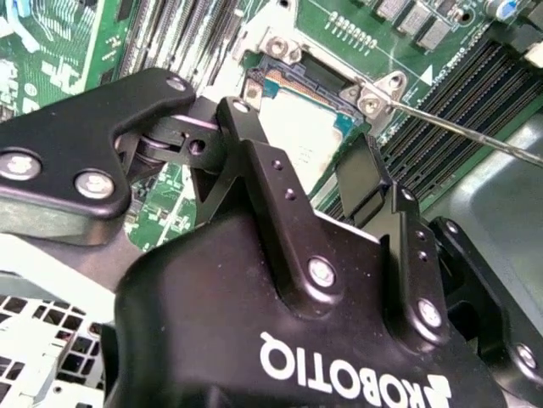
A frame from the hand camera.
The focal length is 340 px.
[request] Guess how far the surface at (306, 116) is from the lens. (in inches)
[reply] 5.7in
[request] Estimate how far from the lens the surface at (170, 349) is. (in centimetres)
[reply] 5.6cm
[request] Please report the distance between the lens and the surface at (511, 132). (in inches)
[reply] 5.8in
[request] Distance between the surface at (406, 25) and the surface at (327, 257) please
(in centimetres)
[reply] 9.9cm
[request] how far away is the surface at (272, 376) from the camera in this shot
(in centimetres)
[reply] 6.0cm
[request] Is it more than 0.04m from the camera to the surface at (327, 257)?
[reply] yes
